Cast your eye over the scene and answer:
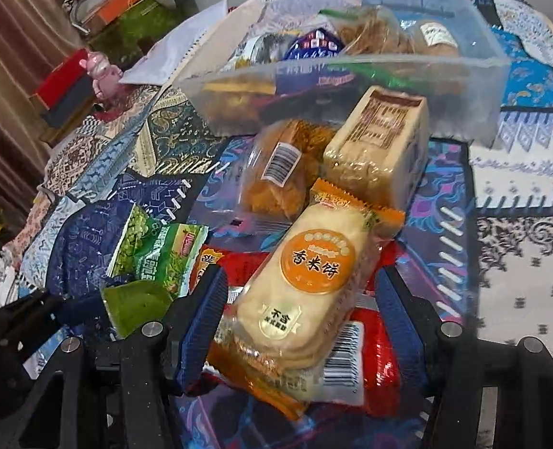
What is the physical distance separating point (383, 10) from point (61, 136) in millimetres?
1133

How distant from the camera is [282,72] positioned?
0.183 m

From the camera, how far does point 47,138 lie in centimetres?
85.6

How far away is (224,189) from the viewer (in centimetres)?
22.4

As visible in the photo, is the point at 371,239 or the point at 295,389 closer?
the point at 295,389

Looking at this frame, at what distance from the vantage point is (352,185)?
0.453 ft

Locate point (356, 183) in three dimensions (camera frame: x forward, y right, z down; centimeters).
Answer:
(13.7, 3.8, -1.9)

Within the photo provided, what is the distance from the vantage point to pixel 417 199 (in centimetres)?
16.9

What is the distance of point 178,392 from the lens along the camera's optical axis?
63 millimetres

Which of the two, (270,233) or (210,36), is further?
(210,36)

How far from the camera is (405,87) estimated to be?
0.164m

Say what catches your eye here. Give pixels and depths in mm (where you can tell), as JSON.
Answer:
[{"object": "green pea bag", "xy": [155, 260], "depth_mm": 184}, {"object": "tan cake pack", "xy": [380, 140], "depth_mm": 136}, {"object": "red packet", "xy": [380, 356], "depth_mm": 113}, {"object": "clear fried-snack bag", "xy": [280, 169]}, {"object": "orange rice cracker pack", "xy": [308, 289], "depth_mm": 112}, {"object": "clear plastic box", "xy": [476, 93]}]

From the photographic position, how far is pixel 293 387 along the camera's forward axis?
0.106m

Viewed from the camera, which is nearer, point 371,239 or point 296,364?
point 296,364

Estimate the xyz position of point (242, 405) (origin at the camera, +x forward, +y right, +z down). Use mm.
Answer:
(133, -19, 94)

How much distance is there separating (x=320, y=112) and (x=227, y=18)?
1.199 feet

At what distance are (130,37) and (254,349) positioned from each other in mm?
1614

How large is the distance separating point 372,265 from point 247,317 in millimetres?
63
